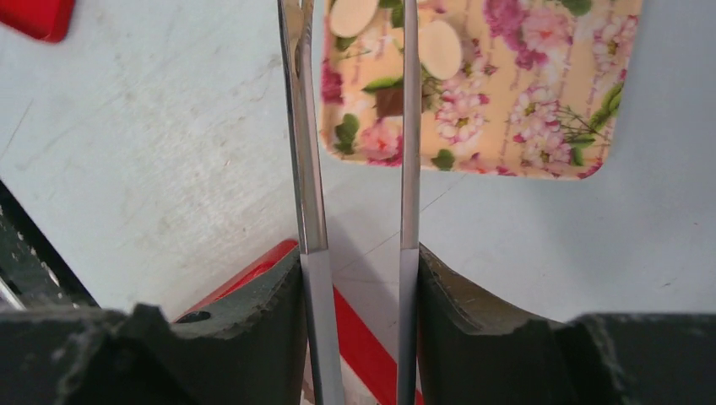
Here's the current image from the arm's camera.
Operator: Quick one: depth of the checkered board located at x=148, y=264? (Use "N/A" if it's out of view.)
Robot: N/A
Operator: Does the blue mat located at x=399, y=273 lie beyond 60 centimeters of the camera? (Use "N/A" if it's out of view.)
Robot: N/A
Operator: Where in the image can you see any tray? (Use "N/A" if it's out of view.)
Robot: x=540, y=101
Operator: How far off is the point at x=427, y=327 from whoever took this picture?
Robot: It's roughly 9.9 centimeters from the lens.
